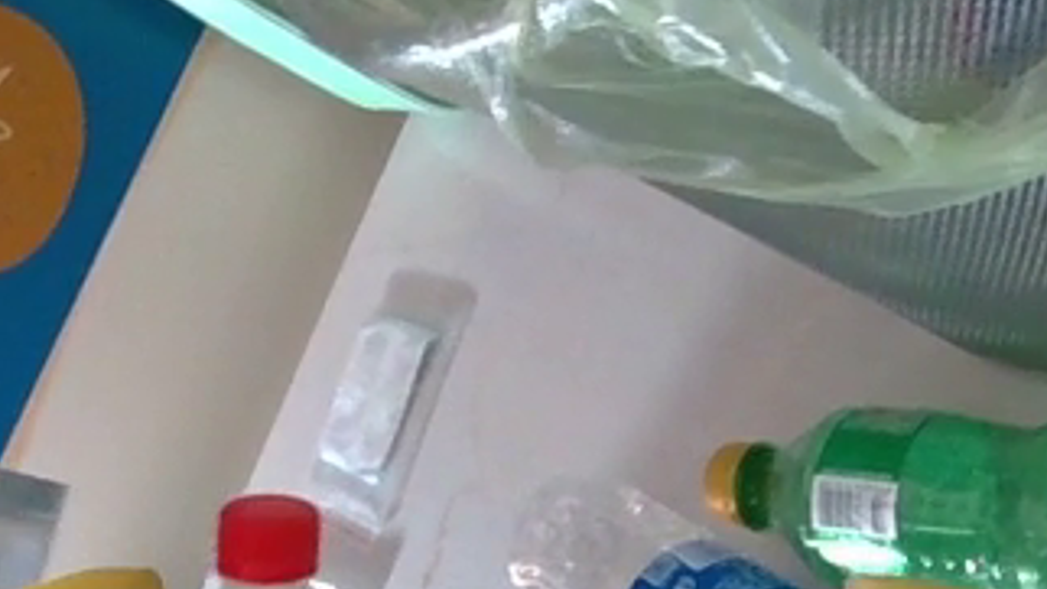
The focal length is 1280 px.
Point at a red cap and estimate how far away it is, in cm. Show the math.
Position in the image: (265, 532)
Edge pixels: (219, 540), (317, 540)
Apparent span = 317 − 219 = 98 px
True span ≈ 2.7 cm
Depth = focal length × true span ÷ apparent span = 1280 × 2.7 ÷ 98 = 35.3 cm
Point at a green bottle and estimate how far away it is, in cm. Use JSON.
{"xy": [1045, 519], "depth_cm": 36.4}
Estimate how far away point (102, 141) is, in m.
0.777
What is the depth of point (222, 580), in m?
0.363
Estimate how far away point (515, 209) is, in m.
0.701
